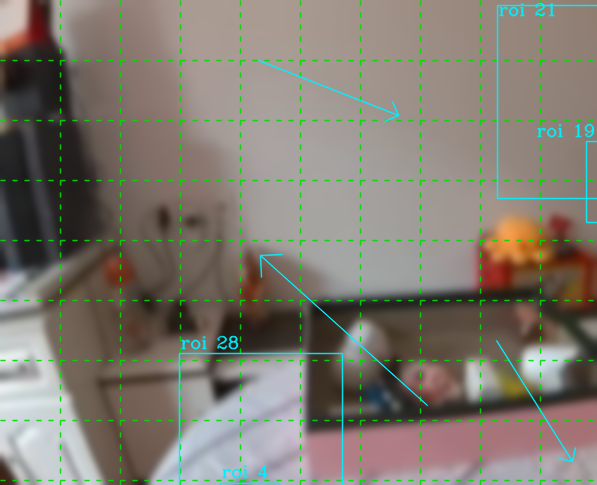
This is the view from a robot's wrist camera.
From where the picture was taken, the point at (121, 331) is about 125 cm away.
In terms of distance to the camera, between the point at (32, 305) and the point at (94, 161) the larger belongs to the point at (94, 161).
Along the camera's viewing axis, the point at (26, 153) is 106 cm out.
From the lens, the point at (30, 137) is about 105 cm away.
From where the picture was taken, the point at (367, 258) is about 148 cm away.
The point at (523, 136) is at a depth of 140 cm.
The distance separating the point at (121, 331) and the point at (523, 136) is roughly 131 cm.
